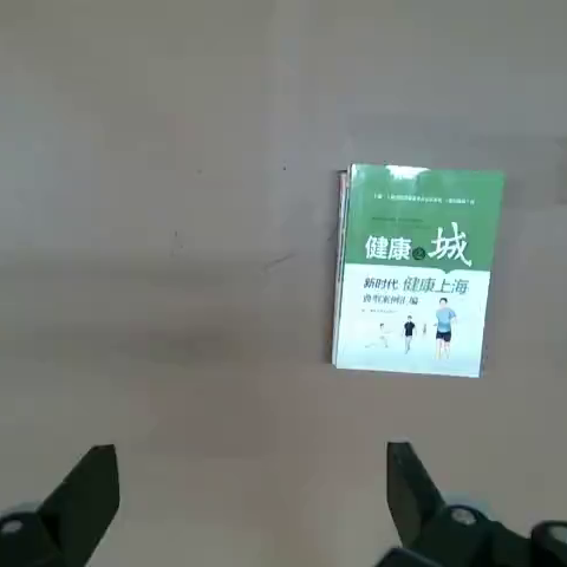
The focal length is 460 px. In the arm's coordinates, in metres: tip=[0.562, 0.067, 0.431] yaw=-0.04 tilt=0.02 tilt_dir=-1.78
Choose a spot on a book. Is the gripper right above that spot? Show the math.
Book: pixel (417, 227)
Going straight down, the gripper lands at: (277, 282)
Offset right in the image ~ 0.162 m
Offset up in the image ~ 0.070 m
Image right, in the arm's axes = (cos(yaw), sin(yaw)) = (cos(-0.04), sin(-0.04)) = (0.999, -0.040)
Image up, in the arm's axes = (-sin(yaw), cos(yaw)) = (0.040, 0.999)
Move = offset right * image right + offset up * image up = 0.162 * (0.999, -0.040) + 0.070 * (0.040, 0.999) = (0.165, 0.063) m
New position = tip + move = (0.562, 0.067) + (0.165, 0.063) = (0.727, 0.130) m
Distance to move = sqrt(0.165**2 + 0.063**2) = 0.177 m
Lined up (within 0.02 m)? 0.177 >= 0.02, so no
